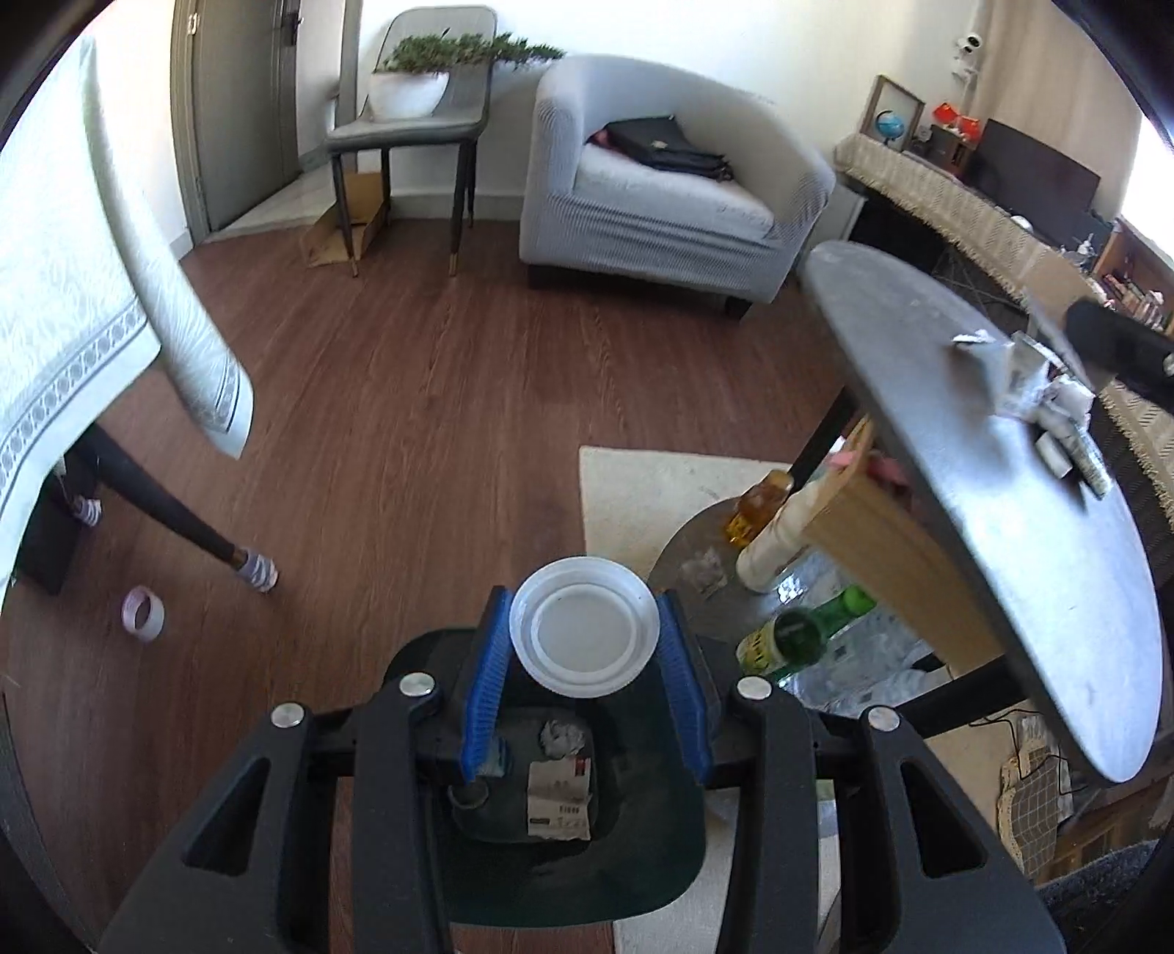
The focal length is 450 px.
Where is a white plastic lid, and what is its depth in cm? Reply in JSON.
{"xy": [582, 635], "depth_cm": 11.7}
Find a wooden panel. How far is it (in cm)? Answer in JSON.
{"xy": [872, 529], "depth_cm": 26.5}
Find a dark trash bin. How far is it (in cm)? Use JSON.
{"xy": [608, 843], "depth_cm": 40.8}
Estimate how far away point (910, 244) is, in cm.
113.4
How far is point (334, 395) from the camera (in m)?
0.79
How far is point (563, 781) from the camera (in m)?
0.46
